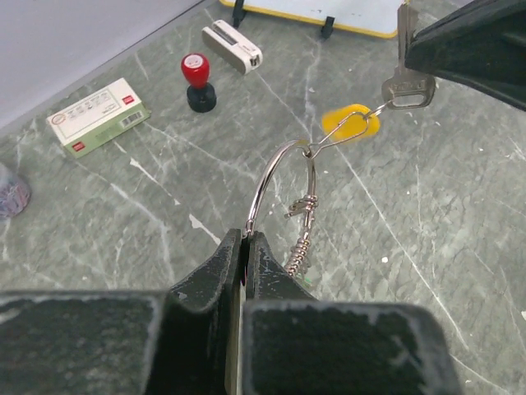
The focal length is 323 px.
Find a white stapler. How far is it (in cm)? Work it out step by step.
Pixel: (232, 46)
Edge pixels: (223, 57), (241, 34)
Span in pixels = √((241 - 223)² + (57 - 34)²) = 29 px
True span ≈ 4.4 cm
Distance = focal length · true span / span in pixels = 323 · 4.4 / 29 = 49.0 cm
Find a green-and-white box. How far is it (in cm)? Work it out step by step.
Pixel: (99, 115)
Edge pixels: (59, 140), (136, 95)
Span in pixels = √((136 - 59)² + (140 - 95)²) = 89 px
True span ≈ 11.0 cm
Distance = focal length · true span / span in pixels = 323 · 11.0 / 89 = 39.9 cm
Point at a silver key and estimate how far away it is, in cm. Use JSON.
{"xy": [407, 87], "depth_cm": 16.1}
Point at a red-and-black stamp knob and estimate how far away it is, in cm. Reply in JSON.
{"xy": [198, 83], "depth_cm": 41.3}
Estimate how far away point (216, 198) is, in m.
0.40
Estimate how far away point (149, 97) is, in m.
0.47
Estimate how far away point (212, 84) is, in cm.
48.3
